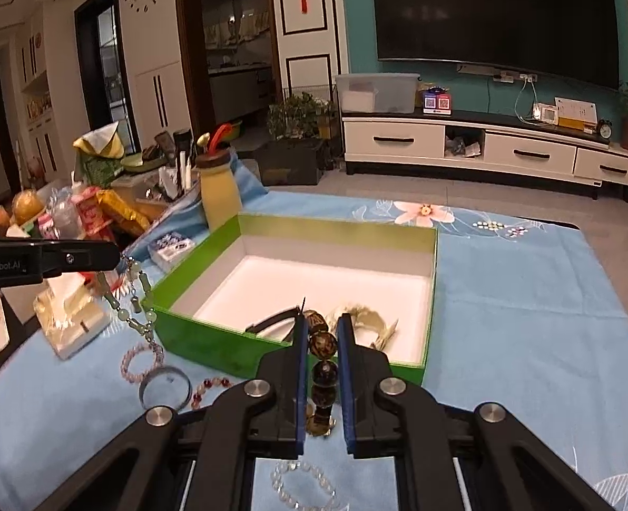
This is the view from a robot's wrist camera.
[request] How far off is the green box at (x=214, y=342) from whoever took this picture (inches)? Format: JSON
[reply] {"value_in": 10.8}
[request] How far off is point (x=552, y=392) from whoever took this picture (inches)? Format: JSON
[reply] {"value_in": 8.9}
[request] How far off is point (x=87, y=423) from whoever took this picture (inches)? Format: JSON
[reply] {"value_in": 9.6}
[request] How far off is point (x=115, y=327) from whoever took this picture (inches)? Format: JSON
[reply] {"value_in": 14.5}
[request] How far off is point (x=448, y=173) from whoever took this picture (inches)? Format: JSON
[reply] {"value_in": 71.0}
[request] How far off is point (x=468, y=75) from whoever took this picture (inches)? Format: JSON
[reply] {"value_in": 64.6}
